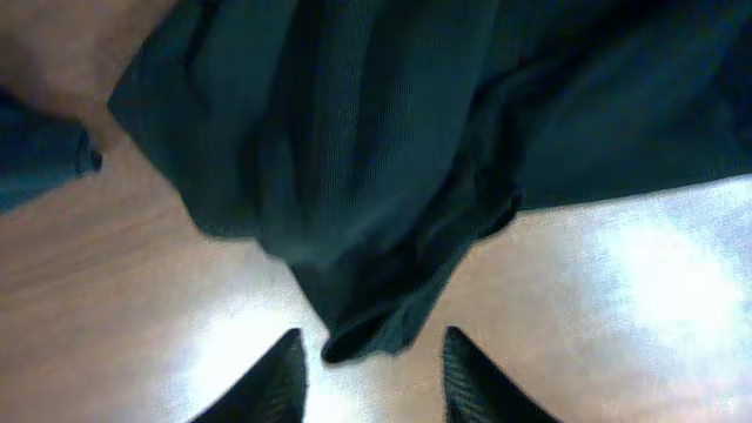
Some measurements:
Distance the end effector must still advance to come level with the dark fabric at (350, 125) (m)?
about 0.101 m

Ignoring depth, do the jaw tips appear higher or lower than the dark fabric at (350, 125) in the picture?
lower

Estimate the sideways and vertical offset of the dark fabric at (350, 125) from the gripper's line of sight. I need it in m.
0.011 m to the left; 0.032 m up

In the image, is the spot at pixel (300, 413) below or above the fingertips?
below

